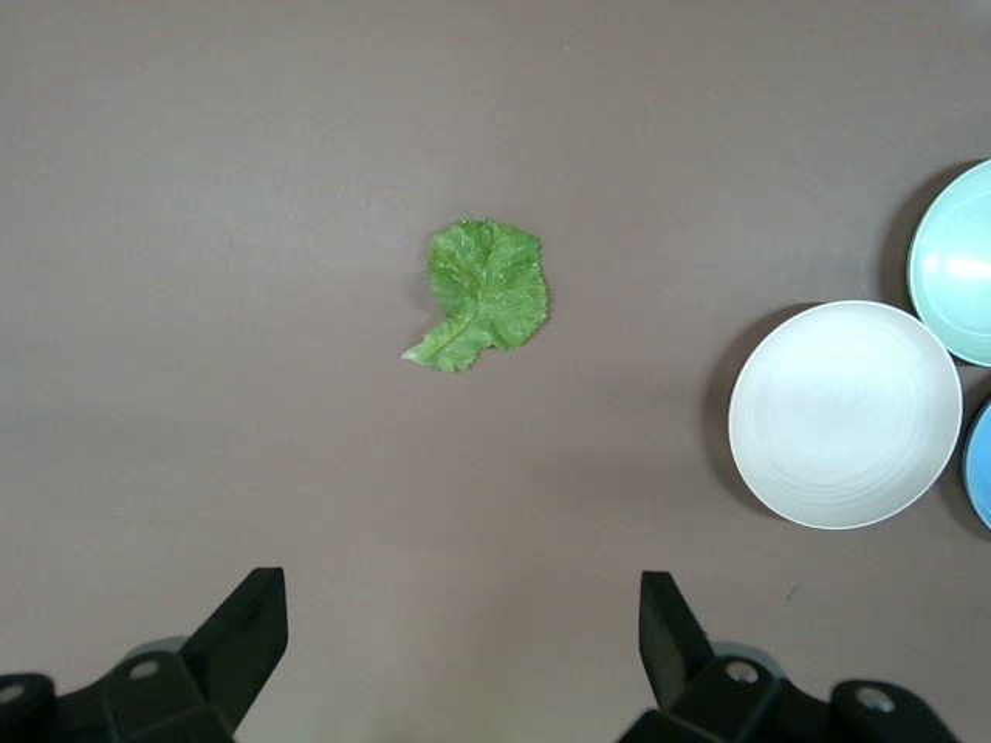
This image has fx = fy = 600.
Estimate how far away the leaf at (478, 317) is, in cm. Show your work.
True size ≈ 14.1 cm
Endpoints: (466, 367), (502, 225)
Apparent size = sqrt((502 - 466)^2 + (367 - 225)^2) = 146 px
Distance = focal length * true size / apparent size = 600 * 14.1 / 146 = 57.9 cm
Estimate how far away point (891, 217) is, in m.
0.576
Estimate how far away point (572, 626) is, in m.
0.637
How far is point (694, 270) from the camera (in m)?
0.584
